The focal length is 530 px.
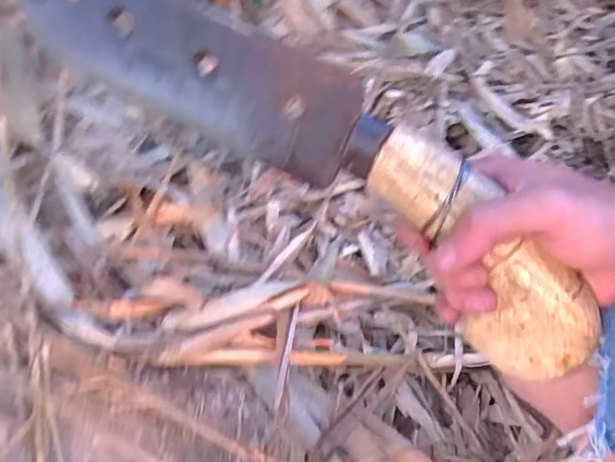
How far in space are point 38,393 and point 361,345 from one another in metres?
0.332

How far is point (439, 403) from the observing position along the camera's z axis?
59.0 centimetres

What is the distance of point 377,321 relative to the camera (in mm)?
636

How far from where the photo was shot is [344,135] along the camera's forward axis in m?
0.273

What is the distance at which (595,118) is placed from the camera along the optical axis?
0.745 m

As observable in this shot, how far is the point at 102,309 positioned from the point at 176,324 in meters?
0.084

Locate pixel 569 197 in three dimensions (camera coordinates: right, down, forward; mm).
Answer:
(118, -15, 228)

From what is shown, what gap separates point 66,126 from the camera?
2.694ft

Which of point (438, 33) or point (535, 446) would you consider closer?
point (535, 446)

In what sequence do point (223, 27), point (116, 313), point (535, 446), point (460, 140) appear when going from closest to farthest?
point (223, 27) < point (535, 446) < point (116, 313) < point (460, 140)

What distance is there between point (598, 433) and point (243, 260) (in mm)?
461

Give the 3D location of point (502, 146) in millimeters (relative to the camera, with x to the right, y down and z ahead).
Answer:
(274, -119, 719)

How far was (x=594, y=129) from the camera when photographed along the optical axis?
74.6 cm

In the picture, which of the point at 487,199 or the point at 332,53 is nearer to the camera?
the point at 487,199

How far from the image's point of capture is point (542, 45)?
81.6 cm

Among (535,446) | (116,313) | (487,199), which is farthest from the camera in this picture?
(116,313)

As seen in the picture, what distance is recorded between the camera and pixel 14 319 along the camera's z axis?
625 millimetres

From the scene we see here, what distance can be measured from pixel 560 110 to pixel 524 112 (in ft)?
0.181

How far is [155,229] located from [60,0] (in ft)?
1.299

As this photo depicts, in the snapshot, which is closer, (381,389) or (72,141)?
(381,389)

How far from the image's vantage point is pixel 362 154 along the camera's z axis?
0.882 feet

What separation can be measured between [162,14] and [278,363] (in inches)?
16.09

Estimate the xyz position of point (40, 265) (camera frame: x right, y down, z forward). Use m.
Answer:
(-0.297, 0.039, 0.635)
